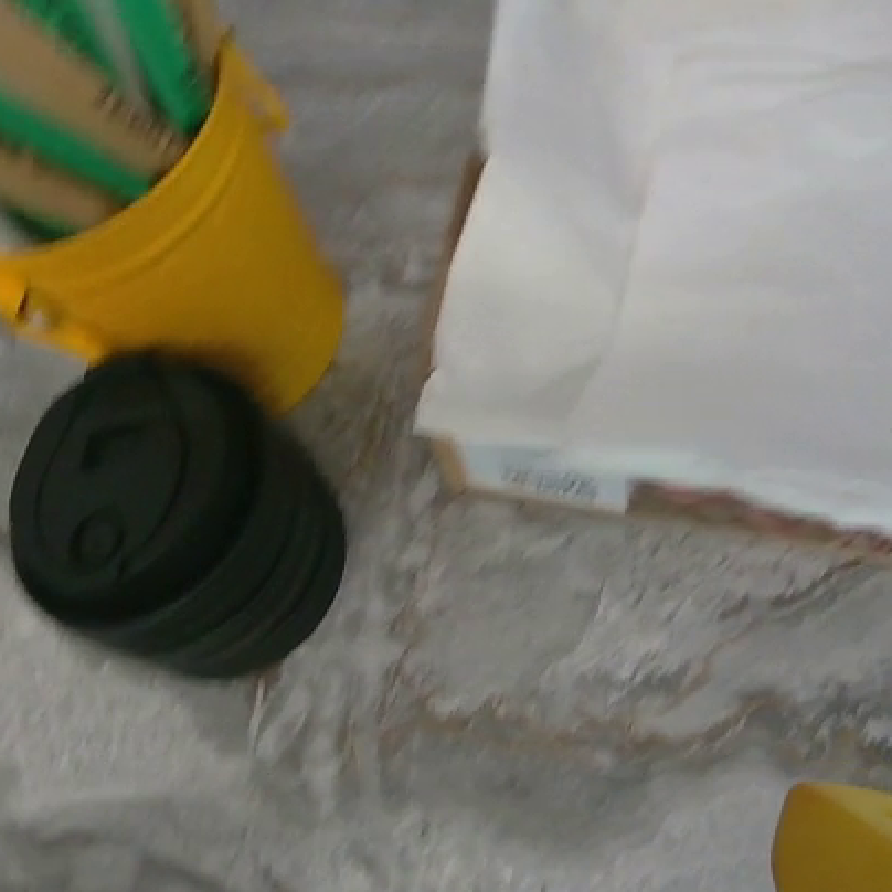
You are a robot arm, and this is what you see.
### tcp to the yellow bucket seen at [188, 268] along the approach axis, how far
Something like 178 mm.

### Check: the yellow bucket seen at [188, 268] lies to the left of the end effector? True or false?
True.

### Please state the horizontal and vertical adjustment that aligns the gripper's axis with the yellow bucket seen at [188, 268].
You'd move 44 mm left and 30 mm up.

